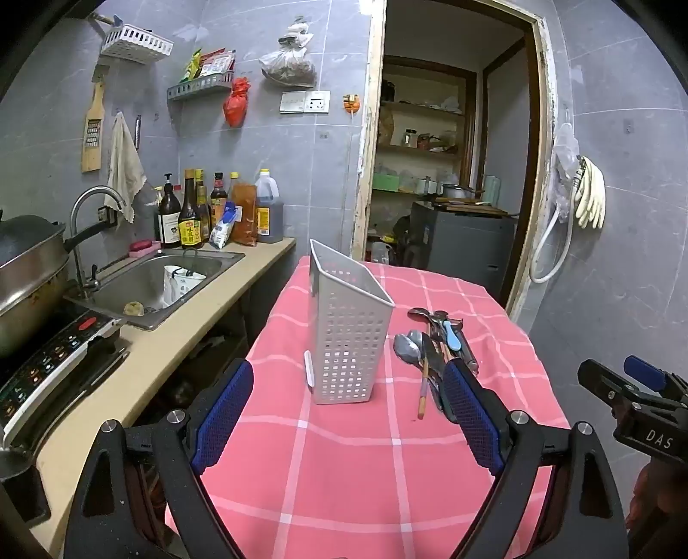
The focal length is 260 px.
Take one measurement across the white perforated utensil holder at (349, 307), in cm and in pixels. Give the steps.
True size ≈ 17.8 cm
Edges: (345, 402), (352, 259)
Apparent size = √((352 − 345)² + (402 − 259)²) = 143 px
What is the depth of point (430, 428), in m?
0.267
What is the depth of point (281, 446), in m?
0.214
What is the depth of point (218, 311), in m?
0.447
